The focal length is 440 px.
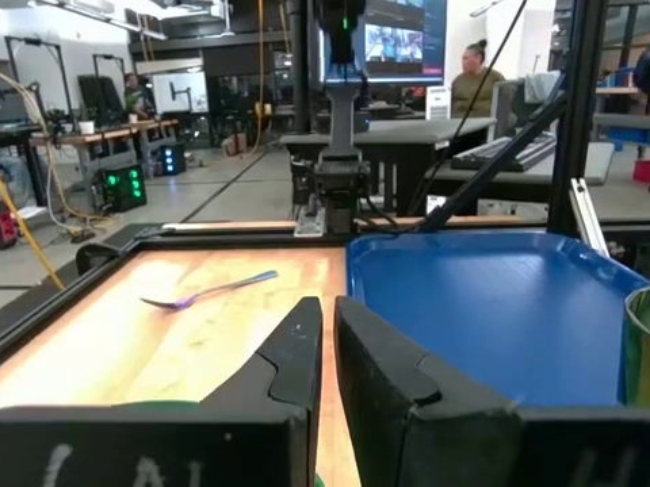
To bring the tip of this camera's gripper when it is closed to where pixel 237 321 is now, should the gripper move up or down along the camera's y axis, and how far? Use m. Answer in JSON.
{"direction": "down", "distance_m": 0.073}

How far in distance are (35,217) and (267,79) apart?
3.039m

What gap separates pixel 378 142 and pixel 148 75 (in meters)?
5.270

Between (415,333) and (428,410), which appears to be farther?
(415,333)

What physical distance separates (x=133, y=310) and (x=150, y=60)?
5.735 m

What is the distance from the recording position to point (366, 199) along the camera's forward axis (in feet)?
2.629

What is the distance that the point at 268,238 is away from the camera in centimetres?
77.0

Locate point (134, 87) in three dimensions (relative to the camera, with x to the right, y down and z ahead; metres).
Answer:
(-2.289, -1.885, 5.096)

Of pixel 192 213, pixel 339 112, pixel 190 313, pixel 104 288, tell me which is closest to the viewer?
pixel 190 313

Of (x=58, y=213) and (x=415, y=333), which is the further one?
(x=58, y=213)

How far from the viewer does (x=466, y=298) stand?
21.76 inches

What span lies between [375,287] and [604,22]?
493mm

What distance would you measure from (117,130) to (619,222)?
14.809ft

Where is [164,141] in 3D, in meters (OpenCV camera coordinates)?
(-2.001, -1.276, 5.319)

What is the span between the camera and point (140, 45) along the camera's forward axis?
5.395 metres

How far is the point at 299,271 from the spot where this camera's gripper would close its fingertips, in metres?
0.557

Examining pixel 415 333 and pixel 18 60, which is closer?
pixel 415 333

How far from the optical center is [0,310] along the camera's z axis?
2457 mm

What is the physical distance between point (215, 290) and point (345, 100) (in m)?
0.417

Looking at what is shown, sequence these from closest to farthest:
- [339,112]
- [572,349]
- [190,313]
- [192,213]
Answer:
[572,349] → [190,313] → [339,112] → [192,213]

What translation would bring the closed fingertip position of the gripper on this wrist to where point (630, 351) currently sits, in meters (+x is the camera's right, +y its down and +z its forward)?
(0.127, 0.025, 0.084)

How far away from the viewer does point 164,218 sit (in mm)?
3844

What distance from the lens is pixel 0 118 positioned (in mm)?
4179

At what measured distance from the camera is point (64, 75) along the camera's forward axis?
4.706 metres

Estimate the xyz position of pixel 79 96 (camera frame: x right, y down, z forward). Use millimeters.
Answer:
(-2809, -1684, 4780)

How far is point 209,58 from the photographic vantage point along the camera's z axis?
5289 millimetres

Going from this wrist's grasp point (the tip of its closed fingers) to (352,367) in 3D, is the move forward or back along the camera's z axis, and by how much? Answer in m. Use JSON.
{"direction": "back", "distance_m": 0.024}
